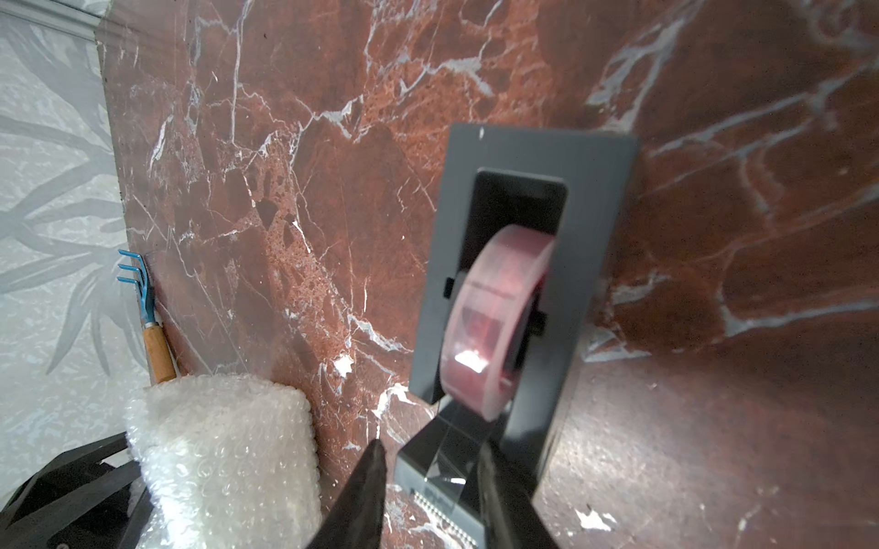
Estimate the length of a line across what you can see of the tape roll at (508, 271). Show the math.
Physical span ≈ 1.6 cm
Edge pixels: (451, 309), (521, 327)
Span in pixels = √((521 − 451)² + (327 − 309)²) = 72 px
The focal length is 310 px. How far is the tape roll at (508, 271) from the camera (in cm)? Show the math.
Depth = focal length × physical span ÷ span in pixels = 310 × 1.6 ÷ 72 = 6.9 cm
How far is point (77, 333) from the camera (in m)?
0.52
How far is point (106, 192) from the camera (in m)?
0.53
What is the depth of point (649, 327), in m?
0.11
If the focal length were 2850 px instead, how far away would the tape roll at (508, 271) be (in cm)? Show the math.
Depth = focal length × physical span ÷ span in pixels = 2850 × 1.6 ÷ 72 = 63.3 cm
